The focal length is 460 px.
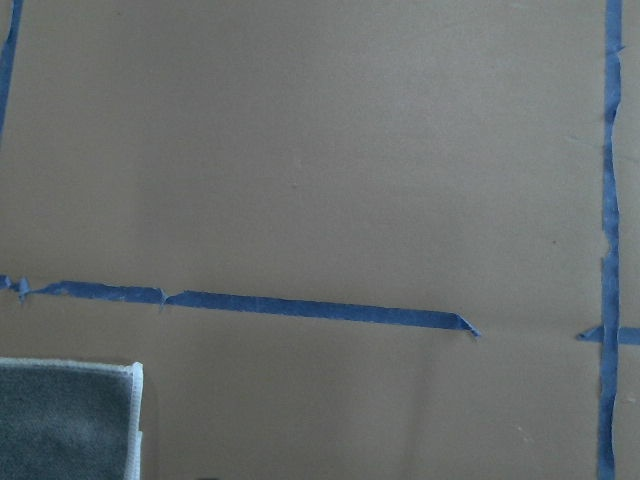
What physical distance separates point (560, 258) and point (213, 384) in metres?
0.23

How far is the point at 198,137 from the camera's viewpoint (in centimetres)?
30.3

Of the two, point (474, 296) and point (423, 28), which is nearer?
point (474, 296)

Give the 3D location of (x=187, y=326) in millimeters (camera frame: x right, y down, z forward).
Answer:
(-84, 55, 289)

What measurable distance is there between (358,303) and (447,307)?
5.4 centimetres

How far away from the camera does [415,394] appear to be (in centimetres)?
27.8

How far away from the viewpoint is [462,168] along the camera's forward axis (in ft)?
0.96

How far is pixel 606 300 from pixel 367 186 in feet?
0.53

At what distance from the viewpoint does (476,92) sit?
29.8 centimetres

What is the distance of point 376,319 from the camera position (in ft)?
0.93

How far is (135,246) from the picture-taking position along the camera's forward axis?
0.30 meters

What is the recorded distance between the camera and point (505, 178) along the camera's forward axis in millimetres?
290

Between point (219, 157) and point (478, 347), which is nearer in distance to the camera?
point (478, 347)

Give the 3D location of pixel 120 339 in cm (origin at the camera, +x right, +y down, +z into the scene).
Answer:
(-12.6, 6.3, 29.0)

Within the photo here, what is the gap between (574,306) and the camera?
0.28m

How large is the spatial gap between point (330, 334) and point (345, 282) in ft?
0.11

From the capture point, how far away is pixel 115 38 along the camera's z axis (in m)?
0.31

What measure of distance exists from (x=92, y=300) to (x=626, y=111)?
35.9 centimetres

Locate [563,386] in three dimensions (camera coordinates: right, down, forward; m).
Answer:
(0.144, 0.088, 0.274)
